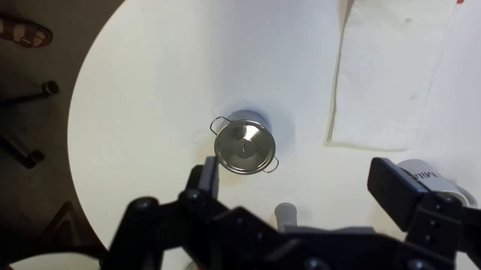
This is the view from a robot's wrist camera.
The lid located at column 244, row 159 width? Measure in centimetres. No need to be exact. 10 cm.
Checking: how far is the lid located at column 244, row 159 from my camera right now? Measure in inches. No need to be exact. 18 in.
